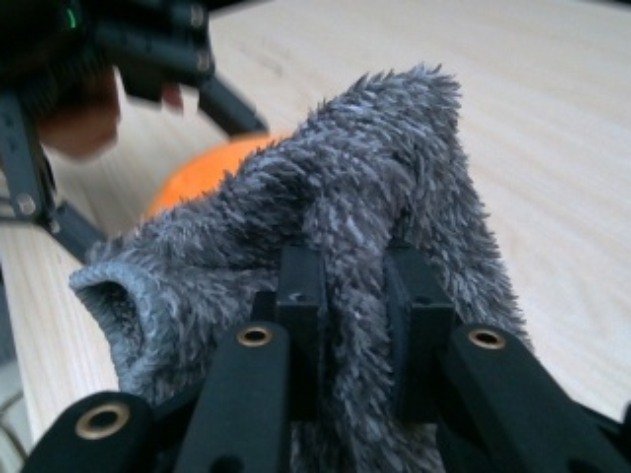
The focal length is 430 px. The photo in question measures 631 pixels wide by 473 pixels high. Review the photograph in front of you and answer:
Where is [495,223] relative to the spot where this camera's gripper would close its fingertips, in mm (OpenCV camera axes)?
(99, -14, 138)

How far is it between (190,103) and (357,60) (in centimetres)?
16.4

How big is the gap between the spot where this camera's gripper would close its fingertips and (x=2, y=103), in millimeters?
143

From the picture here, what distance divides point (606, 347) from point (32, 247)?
0.320 metres

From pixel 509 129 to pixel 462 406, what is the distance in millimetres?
297

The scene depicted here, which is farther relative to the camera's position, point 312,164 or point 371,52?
point 371,52

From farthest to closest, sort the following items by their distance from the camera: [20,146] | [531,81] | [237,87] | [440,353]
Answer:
[237,87] → [531,81] → [20,146] → [440,353]

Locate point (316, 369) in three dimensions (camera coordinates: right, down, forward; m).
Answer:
(0.000, 0.023, 0.073)

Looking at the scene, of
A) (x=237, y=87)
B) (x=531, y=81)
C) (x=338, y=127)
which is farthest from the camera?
(x=237, y=87)

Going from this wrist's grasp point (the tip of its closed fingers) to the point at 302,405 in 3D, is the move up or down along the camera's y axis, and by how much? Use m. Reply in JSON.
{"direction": "down", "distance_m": 0.023}

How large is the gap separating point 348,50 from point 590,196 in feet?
0.890

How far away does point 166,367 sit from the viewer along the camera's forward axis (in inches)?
3.40

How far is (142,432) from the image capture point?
0.054m

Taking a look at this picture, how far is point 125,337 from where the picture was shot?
0.304ft

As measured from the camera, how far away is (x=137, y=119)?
369 millimetres

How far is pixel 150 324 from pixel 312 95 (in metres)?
0.320

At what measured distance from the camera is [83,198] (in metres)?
0.296

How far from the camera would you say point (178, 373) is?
8.7cm

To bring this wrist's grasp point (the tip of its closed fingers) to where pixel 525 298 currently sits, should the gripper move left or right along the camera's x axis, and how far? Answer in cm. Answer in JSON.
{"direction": "right", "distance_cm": 9.8}

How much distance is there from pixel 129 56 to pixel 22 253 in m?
0.162

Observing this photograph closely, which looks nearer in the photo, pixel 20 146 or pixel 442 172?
pixel 442 172

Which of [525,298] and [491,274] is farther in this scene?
[525,298]

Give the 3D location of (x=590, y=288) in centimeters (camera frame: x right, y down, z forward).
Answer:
(13.6, 2.6, 21.5)

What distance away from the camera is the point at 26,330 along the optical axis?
22.2 cm

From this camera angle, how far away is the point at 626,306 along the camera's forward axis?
0.206 meters

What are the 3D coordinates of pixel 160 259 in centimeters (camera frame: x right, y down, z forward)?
(-3.3, 0.5, 9.1)

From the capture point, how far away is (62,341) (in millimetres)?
216
